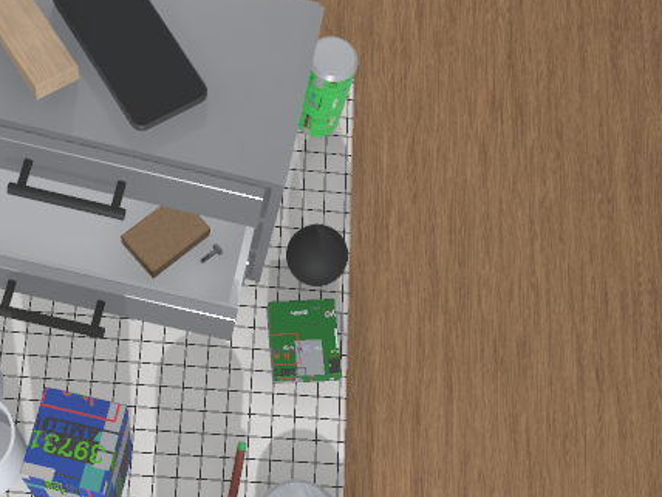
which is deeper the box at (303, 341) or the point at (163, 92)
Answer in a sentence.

The box at (303, 341) is further.

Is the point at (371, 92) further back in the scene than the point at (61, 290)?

yes

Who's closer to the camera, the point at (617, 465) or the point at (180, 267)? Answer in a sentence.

The point at (180, 267) is closer to the camera.

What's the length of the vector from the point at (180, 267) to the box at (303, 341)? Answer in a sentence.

It comes to 15.7 cm.

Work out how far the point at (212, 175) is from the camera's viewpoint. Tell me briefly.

About 98.6 cm from the camera.

